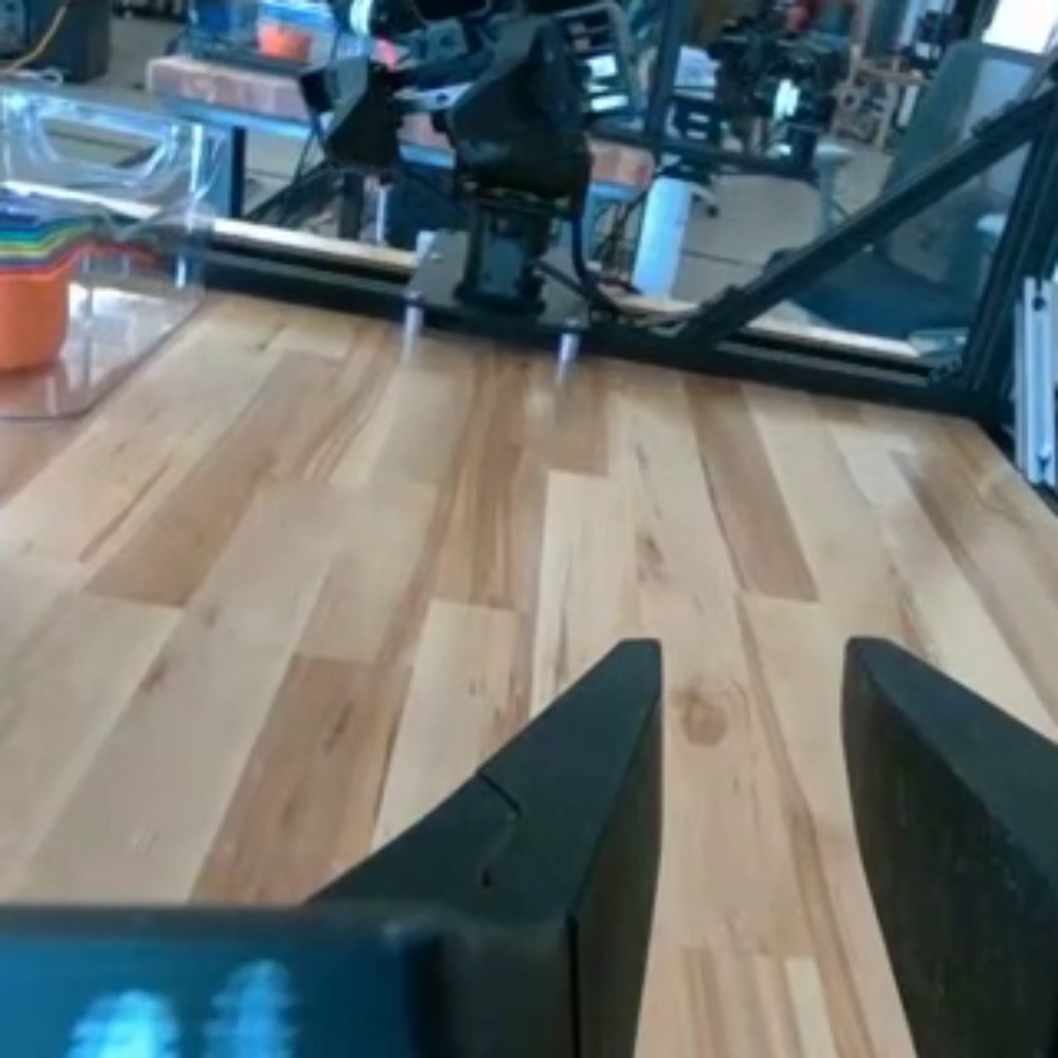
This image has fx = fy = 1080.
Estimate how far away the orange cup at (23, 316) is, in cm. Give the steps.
Real span ≈ 4.9 cm
Opposite edges: (18, 269), (29, 364)
Span in pixels = √((29 - 18)² + (364 - 269)²) = 96 px
Distance from the camera = focal length × real span / span in pixels = 1080 × 4.9 / 96 = 55.1 cm
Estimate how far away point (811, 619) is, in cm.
49.1
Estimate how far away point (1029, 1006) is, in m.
0.066
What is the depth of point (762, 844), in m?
0.351
